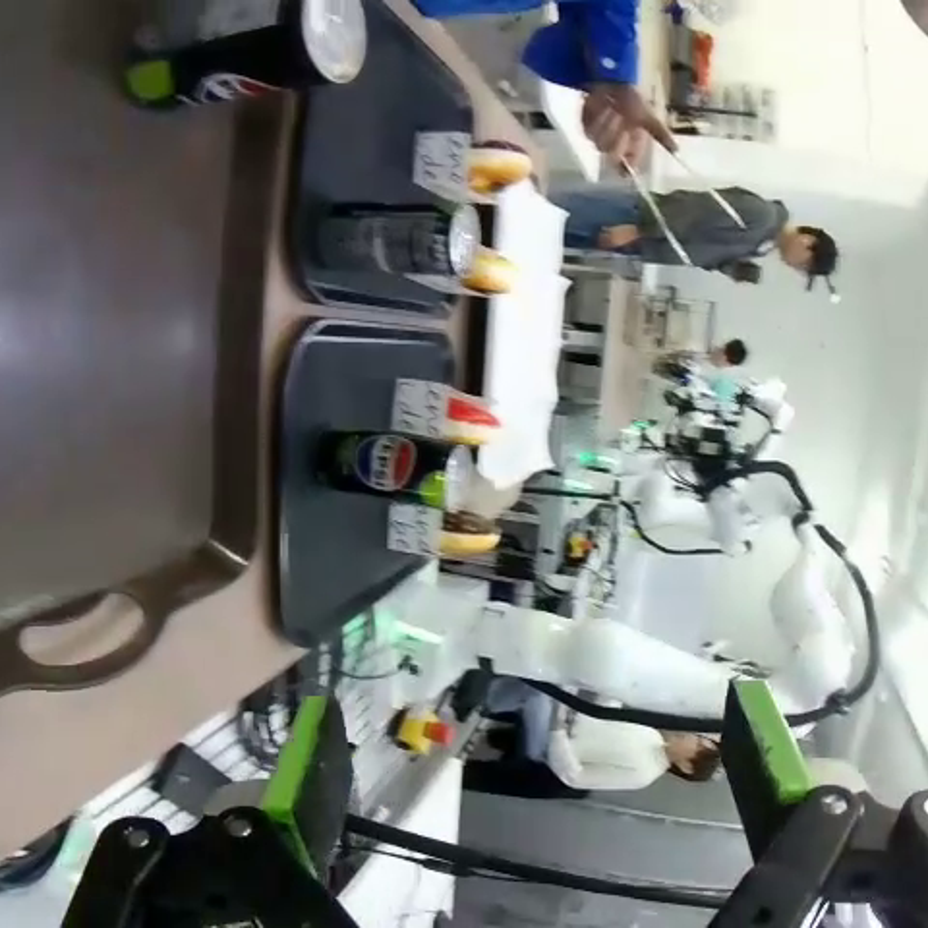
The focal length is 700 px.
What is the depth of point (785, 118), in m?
3.730
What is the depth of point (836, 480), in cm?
445.1
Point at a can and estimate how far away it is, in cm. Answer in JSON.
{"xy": [408, 468], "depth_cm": 55.0}
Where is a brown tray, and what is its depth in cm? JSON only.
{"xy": [78, 252], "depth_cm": 27.4}
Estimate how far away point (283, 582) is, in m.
0.506
